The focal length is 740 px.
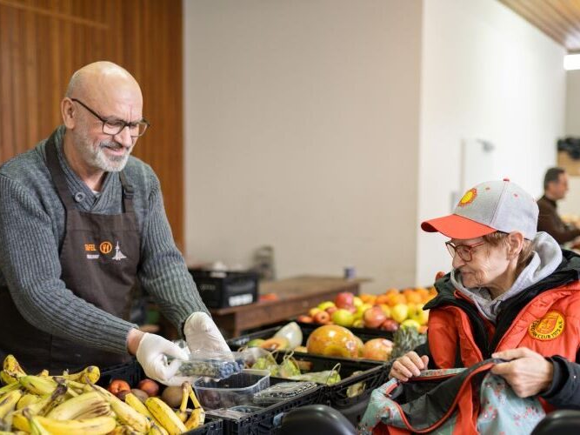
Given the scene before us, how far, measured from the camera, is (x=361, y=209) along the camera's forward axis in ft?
23.2

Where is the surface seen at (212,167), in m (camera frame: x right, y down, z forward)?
(-0.83, -0.53, 7.90)

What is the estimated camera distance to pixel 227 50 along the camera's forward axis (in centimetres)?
769

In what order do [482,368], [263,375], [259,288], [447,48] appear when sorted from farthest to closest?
[447,48], [259,288], [263,375], [482,368]

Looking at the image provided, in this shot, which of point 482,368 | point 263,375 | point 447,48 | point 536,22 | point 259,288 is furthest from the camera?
point 536,22

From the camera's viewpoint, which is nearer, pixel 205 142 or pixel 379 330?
pixel 379 330

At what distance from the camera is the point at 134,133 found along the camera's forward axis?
7.82 ft

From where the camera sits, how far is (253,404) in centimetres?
197

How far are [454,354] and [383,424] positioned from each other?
31 centimetres

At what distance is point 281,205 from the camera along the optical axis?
749 cm

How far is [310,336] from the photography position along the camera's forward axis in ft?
9.44

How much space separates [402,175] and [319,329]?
4.19 metres

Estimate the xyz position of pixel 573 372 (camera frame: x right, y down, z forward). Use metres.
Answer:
(0.62, 0.34, 1.61)

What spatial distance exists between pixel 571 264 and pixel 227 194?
6.13m

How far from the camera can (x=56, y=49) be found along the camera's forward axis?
6.47 meters

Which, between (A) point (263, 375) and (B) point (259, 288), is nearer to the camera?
(A) point (263, 375)

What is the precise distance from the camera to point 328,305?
12.1 feet

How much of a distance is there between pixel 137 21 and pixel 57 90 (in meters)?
1.26

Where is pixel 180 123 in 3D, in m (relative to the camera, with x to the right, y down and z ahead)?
(-1.18, -1.02, 7.97)

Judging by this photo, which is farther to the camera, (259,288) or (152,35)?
(152,35)

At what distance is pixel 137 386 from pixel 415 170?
4941 millimetres

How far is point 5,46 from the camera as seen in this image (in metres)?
6.02

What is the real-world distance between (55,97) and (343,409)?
521 centimetres
